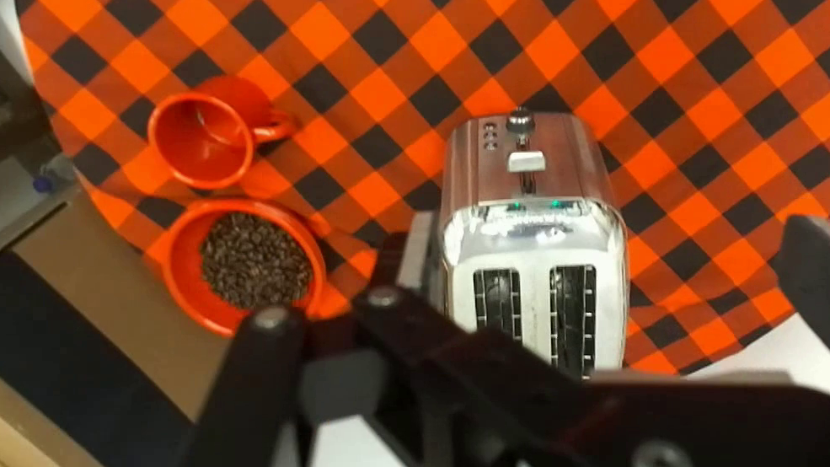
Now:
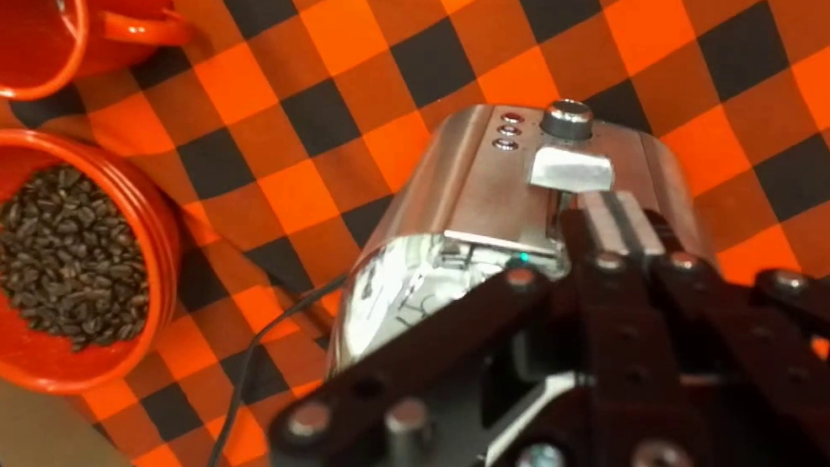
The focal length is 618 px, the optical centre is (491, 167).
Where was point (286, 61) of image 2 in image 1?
[348, 120]
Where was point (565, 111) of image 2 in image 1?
[517, 117]
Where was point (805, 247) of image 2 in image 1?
[669, 149]
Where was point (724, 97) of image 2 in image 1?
[604, 79]
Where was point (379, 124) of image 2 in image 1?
[412, 142]
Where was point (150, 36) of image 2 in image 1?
[277, 134]
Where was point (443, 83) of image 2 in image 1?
[444, 110]
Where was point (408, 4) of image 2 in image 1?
[412, 72]
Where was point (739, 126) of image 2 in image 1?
[616, 93]
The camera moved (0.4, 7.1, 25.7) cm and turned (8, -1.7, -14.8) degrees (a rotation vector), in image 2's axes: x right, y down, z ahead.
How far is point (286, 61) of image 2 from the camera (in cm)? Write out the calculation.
Match in image 1: (348, 120)
Lens distortion: small
With the camera's turn undone = (348, 120) rotated by (-8, 1.7, 14.8) degrees = (373, 173)
Shift in y = 173 - 61 = 112 px
Pixels from centre = 173 - 167 = 6 px
Depth = (focal length * move down - pixels from centre * move ahead) / shift = (618 * 7.1 - 6 * 25.7) / 112 = (4387.8 - 154.2) / 112 = 4233.6 / 112 = 37.8 cm
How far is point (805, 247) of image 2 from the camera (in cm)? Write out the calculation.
Match in image 1: (669, 149)
Lens distortion: small
With the camera's turn undone = (669, 149) rotated by (-8, 1.7, 14.8) degrees = (678, 284)
Shift in x = 678 - 805 = -127 px
Pixels from centre = 678 - 491 = 187 px
Depth = (focal length * move right - pixels from centre * move ahead) / shift = (618 * 0.4 - 187 * 25.7) / (-127) = (247.2 - 4805.9) / (-127) = -4558.7 / (-127) = 35.9 cm
